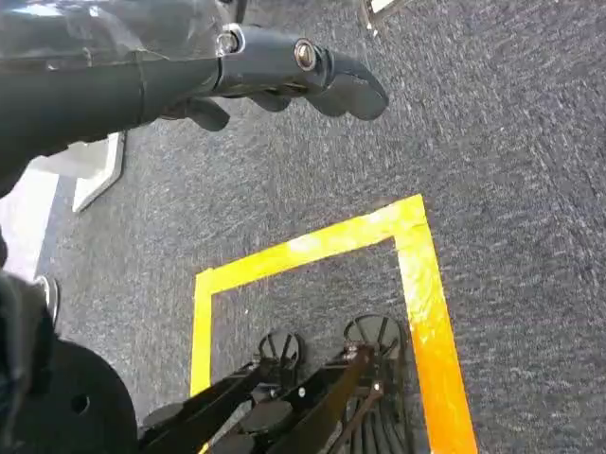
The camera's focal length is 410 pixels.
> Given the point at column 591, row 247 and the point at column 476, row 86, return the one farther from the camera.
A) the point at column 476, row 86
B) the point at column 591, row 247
A
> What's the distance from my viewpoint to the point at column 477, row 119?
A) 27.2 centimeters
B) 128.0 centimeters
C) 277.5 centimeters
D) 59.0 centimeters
D
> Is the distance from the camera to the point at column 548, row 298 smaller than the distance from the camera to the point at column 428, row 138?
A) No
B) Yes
B
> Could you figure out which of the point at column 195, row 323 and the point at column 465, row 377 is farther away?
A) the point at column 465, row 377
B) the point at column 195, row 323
B
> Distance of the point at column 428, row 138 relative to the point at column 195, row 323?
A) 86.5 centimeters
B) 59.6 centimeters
B
